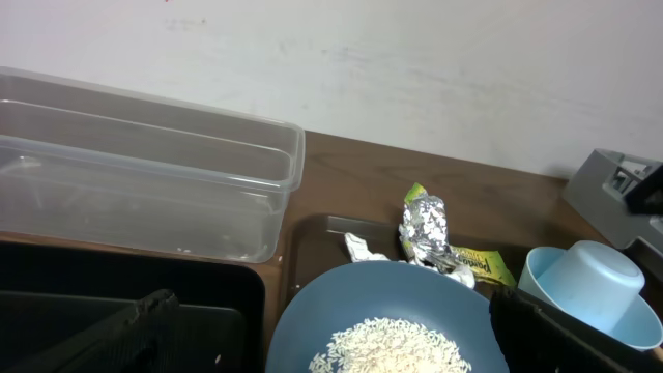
Is the horizontal gap from the light-blue bowl @ (636, 331) to the left edge bigger than half the image width?
Answer:
yes
If the gripper closed right now aiming at the foil wrapper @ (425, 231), on which side of the foil wrapper, from the camera's view, would the gripper close, left or right?
Answer:
left
From the camera's view, to sweep the foil wrapper away from the gripper, do you sweep to the left?
Answer:
no
